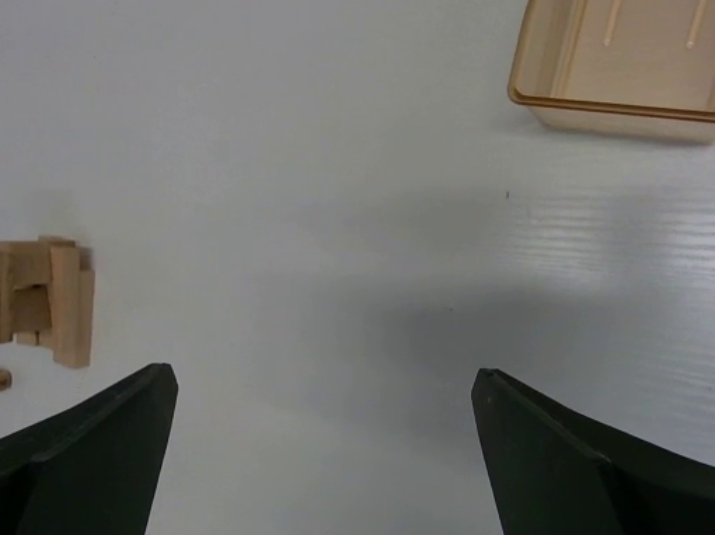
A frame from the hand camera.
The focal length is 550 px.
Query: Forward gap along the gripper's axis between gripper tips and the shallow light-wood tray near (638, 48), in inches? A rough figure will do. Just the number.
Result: 6
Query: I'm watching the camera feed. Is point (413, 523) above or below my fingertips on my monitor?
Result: below
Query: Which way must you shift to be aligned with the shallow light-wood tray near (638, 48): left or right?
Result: right
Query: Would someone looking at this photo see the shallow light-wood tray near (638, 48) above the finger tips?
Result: yes
